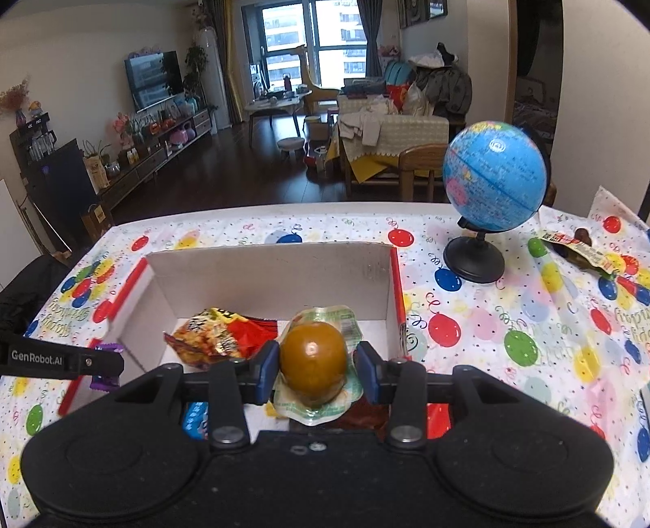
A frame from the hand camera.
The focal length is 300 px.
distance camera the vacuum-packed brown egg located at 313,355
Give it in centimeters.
12.4 cm
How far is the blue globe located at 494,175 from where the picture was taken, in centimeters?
26.2 cm
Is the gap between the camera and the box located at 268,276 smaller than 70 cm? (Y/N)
Y
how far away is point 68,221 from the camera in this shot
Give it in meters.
1.642 m
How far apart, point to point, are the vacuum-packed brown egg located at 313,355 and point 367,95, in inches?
104.1 in
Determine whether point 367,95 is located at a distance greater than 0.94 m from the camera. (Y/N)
Y
